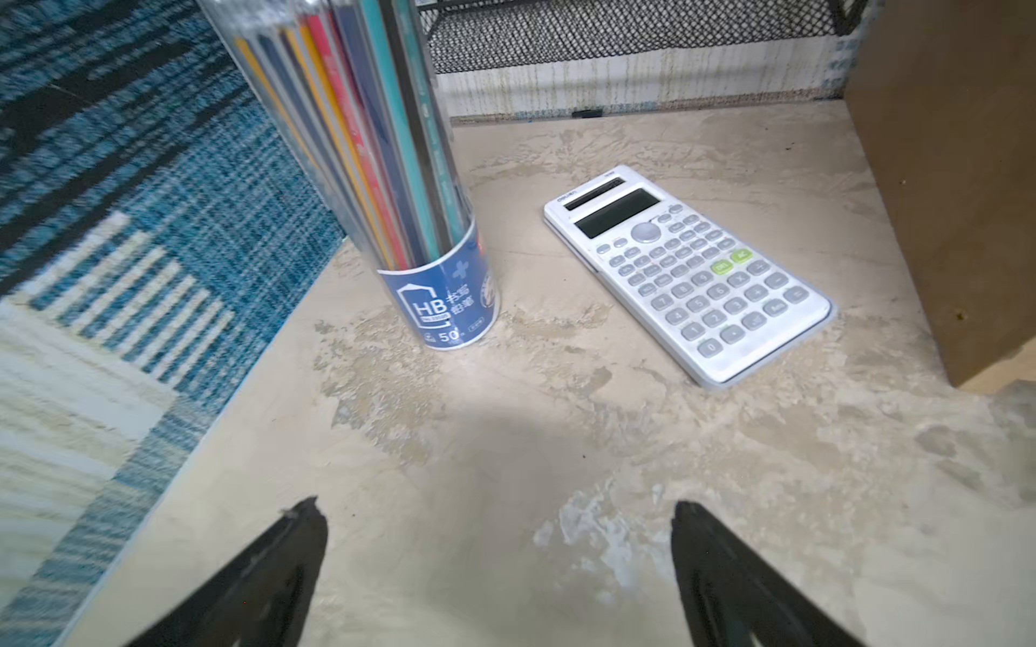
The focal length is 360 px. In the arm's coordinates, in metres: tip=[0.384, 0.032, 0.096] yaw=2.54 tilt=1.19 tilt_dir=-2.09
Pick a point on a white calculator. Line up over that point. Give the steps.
White calculator: pixel (714, 300)
Where the gripper would land: (539, 569)
Error right in the picture ≈ 0.106 m
Error up in the picture ≈ 0.109 m
Picture right, in the arm's axes = (cos(yaw), sin(yaw)) = (cos(2.54), sin(2.54)) = (-0.824, 0.566)
Picture up, in the arm's axes = (-sin(yaw), cos(yaw)) = (-0.566, -0.824)
Move = error right × picture right + error up × picture up = 0.106 × (-0.824, 0.566) + 0.109 × (-0.566, -0.824) = (-0.149, -0.030) m
Target = tip + move = (0.384, 0.032) + (-0.149, -0.030) = (0.235, 0.002) m
Length of the move = √((-0.149)² + (-0.030)²) = 0.152 m
Lined up before moving (within 0.02 m)? 0.152 ≥ 0.02, so no
